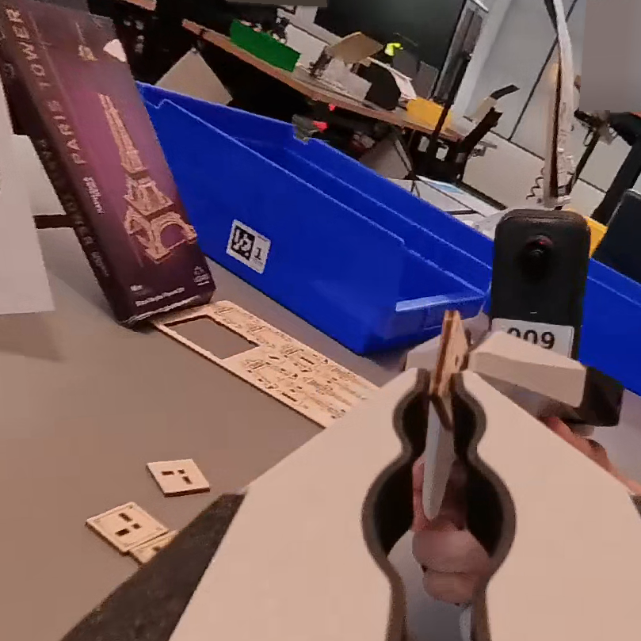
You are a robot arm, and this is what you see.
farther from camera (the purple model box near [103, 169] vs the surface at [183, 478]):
the purple model box near [103, 169]
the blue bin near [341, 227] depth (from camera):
20.3 inches
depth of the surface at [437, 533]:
9.8 inches
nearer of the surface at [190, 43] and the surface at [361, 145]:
the surface at [190, 43]
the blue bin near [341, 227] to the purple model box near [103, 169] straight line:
6.4 inches
